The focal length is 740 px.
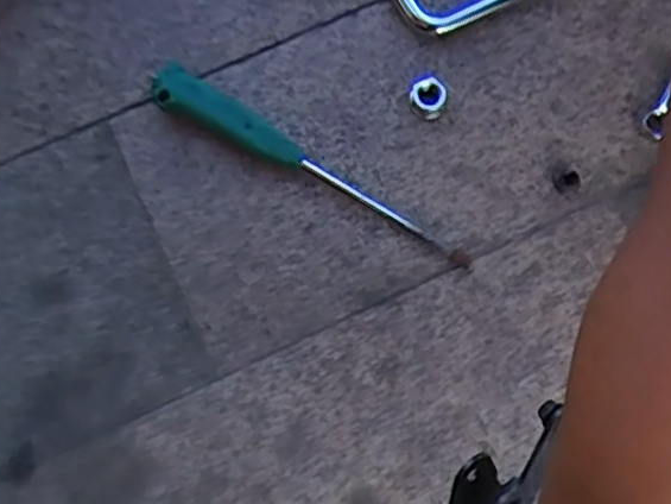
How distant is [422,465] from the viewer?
0.479m

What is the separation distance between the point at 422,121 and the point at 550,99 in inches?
3.73

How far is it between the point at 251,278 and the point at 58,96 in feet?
0.615

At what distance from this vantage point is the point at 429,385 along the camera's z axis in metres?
0.488

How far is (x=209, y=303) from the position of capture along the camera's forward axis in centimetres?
50.3

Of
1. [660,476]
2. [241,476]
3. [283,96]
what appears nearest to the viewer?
[660,476]

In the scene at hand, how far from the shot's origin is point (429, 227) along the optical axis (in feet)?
1.680

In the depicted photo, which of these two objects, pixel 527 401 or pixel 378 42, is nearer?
pixel 527 401

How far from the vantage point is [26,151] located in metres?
0.526

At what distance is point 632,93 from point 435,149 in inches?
5.81

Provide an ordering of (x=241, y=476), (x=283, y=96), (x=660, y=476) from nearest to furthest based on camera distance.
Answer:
(x=660, y=476) < (x=241, y=476) < (x=283, y=96)

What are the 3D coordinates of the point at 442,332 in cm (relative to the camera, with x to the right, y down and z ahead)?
(7.2, 5.4, 49.5)

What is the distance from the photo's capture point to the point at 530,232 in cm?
50.7

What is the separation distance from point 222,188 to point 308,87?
0.098m

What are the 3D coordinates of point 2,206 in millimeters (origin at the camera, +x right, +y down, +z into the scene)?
(-230, -32, 521)

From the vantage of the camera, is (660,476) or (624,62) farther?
(624,62)

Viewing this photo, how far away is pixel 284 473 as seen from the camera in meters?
0.481

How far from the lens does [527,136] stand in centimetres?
52.1

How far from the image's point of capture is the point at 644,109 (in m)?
0.513

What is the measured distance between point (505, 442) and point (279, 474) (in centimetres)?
14.9

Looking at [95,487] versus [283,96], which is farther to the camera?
[283,96]

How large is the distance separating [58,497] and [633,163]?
447mm

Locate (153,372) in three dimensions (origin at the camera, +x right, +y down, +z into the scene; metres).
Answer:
(-0.121, 0.080, 0.496)
